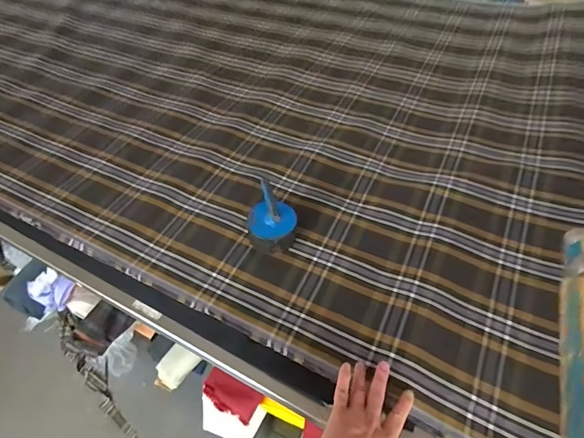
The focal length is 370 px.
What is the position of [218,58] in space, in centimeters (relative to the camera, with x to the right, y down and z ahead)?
(-22.9, -49.3, 112.1)

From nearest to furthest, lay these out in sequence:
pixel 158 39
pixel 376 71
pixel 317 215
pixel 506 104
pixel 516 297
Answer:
pixel 516 297 < pixel 317 215 < pixel 506 104 < pixel 376 71 < pixel 158 39

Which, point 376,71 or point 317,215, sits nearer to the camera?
point 317,215

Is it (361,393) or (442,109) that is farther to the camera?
(442,109)

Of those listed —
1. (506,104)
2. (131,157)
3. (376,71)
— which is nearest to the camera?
(131,157)

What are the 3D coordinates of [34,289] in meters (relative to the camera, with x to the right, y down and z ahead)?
(-0.814, 0.222, 1.118)

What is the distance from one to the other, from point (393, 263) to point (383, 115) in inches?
17.16

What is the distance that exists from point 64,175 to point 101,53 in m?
0.569

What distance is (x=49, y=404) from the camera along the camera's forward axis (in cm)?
133.1

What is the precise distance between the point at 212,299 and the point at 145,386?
0.852 meters

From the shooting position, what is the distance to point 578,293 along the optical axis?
317 mm

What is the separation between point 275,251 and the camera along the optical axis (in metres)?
0.668

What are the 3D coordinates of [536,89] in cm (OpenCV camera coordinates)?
(61.1, -32.5, 95.8)

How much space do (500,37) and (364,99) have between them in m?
0.541

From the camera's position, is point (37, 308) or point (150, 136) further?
point (37, 308)

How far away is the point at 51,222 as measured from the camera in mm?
713

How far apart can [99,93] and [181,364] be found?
2.609 ft

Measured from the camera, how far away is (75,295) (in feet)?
3.885

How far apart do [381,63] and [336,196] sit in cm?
54.1

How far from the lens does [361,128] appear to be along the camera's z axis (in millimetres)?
899

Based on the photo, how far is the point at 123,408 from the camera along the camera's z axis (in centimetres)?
123.9

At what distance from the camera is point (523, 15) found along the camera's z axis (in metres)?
1.220

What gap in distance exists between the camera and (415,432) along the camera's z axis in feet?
1.621
